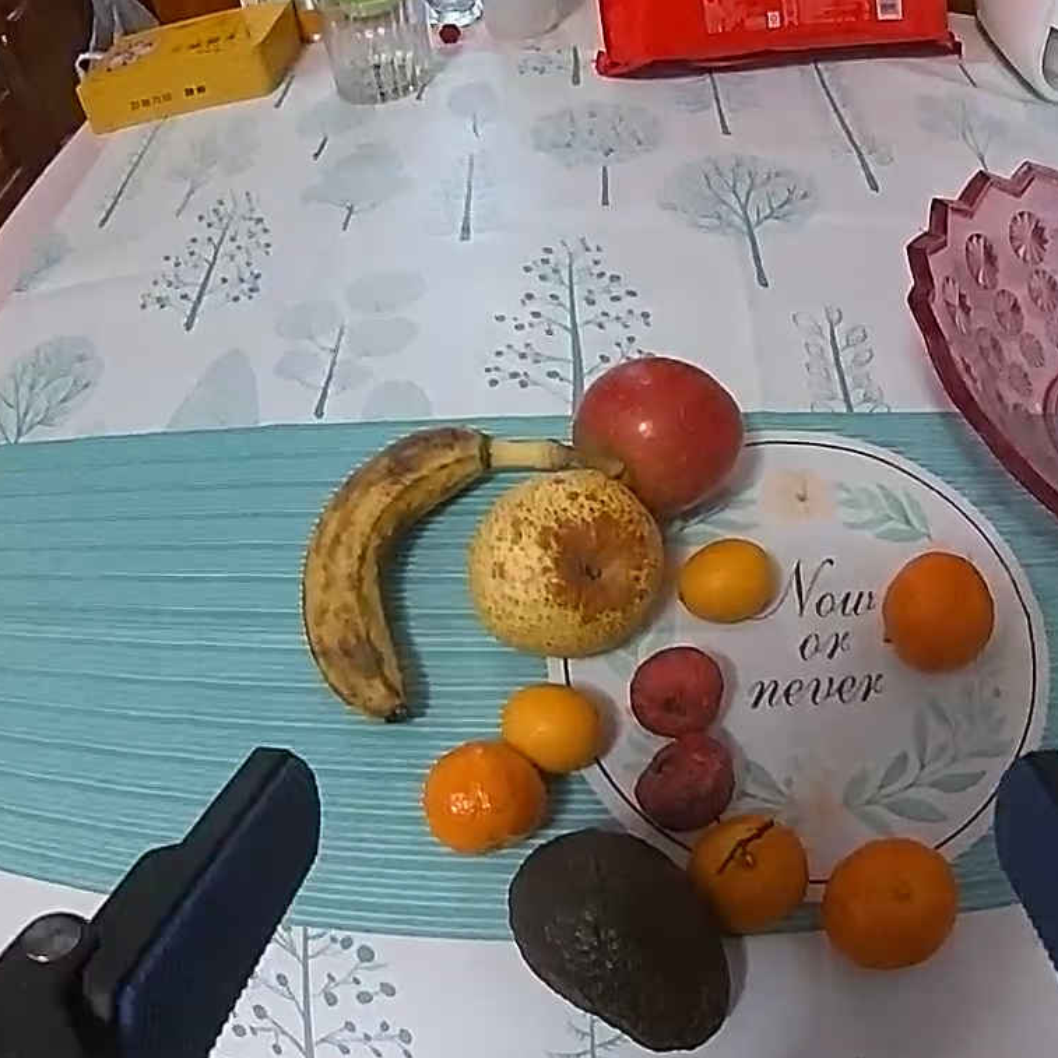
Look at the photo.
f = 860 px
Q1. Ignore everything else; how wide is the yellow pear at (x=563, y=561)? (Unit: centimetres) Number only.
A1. 7.0

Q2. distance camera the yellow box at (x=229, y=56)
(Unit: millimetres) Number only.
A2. 548

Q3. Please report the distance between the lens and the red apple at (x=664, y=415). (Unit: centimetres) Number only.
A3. 32.3

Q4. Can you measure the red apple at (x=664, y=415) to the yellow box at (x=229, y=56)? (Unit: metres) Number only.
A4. 0.520

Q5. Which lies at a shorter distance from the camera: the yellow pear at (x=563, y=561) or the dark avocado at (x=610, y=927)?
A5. dark avocado

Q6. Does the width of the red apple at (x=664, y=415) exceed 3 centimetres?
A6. yes

